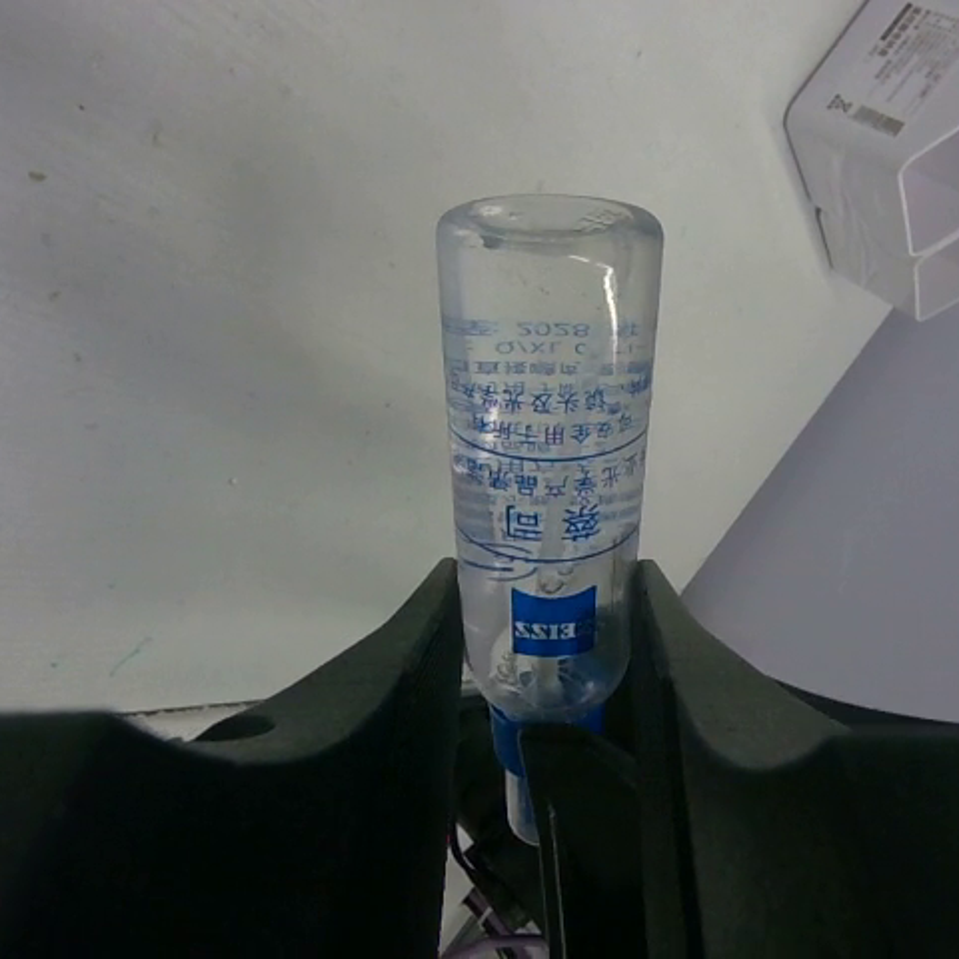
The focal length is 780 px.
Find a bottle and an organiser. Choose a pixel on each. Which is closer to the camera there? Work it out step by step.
Bottle: at (548, 278), depth ≈ 9.7 cm
Organiser: at (948, 128), depth ≈ 35.0 cm
Compare the depths: 9.7 < 35.0
Closer: bottle
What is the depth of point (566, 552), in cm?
11.8
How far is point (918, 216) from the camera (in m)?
0.44
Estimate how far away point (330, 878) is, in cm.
6.2
